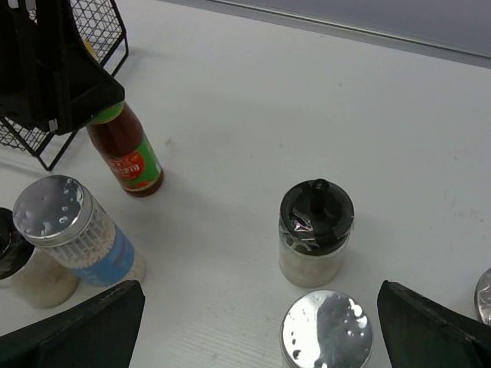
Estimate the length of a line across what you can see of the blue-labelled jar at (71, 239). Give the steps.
True size ≈ 5.5 cm
Opposite edges: (53, 258), (102, 209)
Size in the image = √((102 - 53)² + (258 - 209)²) = 69 px
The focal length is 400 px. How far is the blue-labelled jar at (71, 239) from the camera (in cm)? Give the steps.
Distance from the camera = focal length · true size / size in the image = 400 · 5.5 / 69 = 31.9 cm
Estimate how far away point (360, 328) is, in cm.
24.1
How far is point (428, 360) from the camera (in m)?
0.102
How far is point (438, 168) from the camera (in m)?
0.463
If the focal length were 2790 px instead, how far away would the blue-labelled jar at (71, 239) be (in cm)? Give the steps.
Distance from the camera = focal length · true size / size in the image = 2790 · 5.5 / 69 = 222.4 cm
